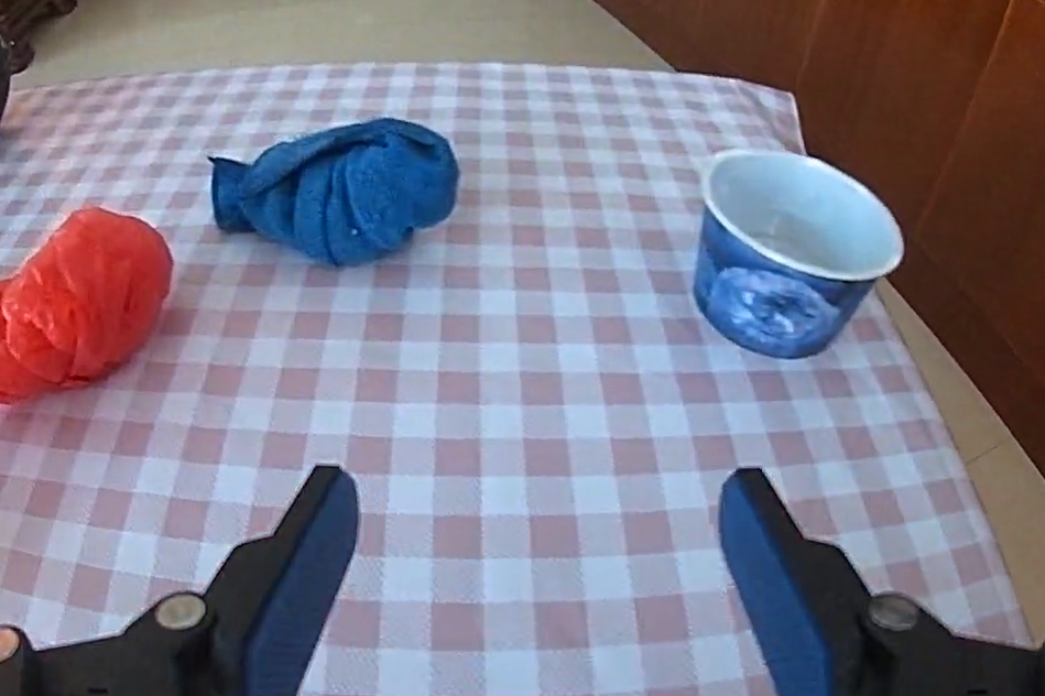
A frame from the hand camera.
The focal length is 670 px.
What is the camera-frame offset (left/right, up/down, forward/back) of the red plastic bag at (83, 303) relative to the knotted blue cloth at (339, 194)? In centimeters, please. Positive means right and up and forward. Answer: -7.4, -4.3, -6.6
Compared with 9 centimeters, is the knotted blue cloth at (339, 194) narrower? Answer: yes
